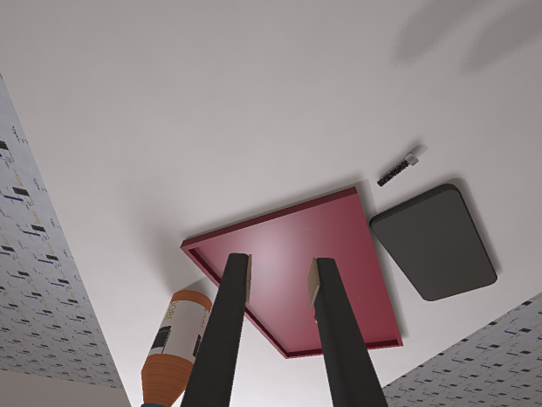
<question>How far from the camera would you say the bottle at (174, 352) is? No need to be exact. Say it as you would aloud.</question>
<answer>Twenty-seven centimetres</answer>
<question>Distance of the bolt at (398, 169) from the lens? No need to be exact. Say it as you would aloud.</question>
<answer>Nineteen centimetres</answer>
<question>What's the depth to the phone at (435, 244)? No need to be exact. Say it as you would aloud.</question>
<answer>Twenty-four centimetres</answer>
